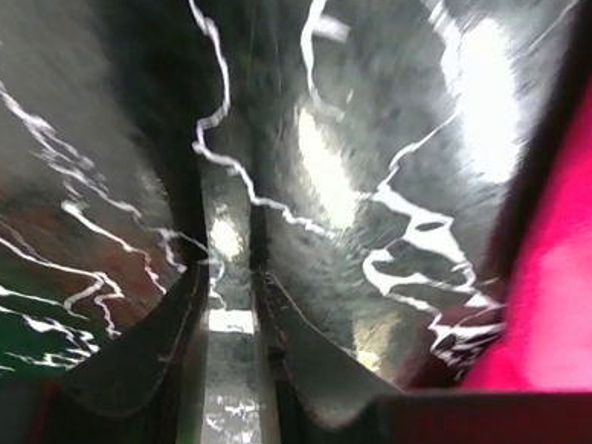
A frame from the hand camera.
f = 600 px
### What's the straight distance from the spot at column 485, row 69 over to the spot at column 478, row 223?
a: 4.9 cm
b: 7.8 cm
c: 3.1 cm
a

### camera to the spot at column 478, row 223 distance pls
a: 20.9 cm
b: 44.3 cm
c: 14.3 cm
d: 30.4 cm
c

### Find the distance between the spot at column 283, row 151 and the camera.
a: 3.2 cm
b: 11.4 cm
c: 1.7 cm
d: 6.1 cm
b

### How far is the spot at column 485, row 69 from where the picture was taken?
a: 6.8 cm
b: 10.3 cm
b

